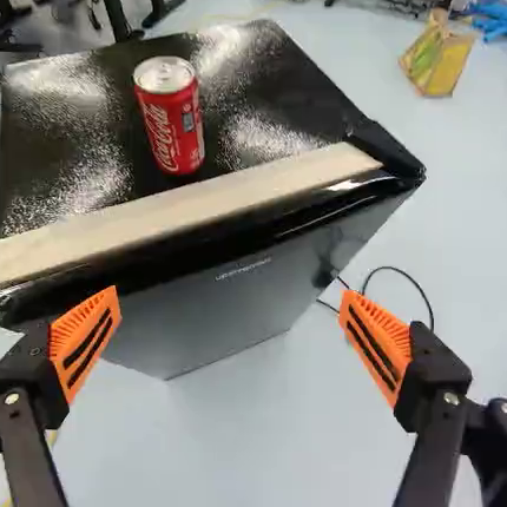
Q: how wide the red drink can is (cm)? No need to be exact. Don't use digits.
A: five centimetres
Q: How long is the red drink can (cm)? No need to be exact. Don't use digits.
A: eleven centimetres
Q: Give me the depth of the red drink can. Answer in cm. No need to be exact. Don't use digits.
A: twenty-seven centimetres
